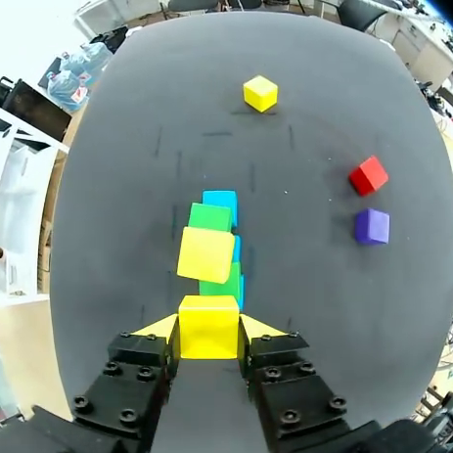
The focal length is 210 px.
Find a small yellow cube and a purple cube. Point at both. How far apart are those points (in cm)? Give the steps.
Small yellow cube: pixel (205, 253), depth ~ 12.3 cm
Purple cube: pixel (371, 222), depth ~ 15.4 cm
Difference across the image ~ 16.2 cm
Depth difference = 15.4 - 12.3 = 3.1 cm
Distance = sqrt(difference across the image**2 + depth difference**2) = sqrt(16.2**2 + 3.1**2) = 16.5 cm
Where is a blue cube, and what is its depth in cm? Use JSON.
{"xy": [212, 198], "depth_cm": 18.6}
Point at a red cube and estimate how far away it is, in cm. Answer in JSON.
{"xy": [369, 176], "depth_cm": 15.6}
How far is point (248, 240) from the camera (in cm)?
20.6
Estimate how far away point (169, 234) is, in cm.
22.2
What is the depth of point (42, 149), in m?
1.047
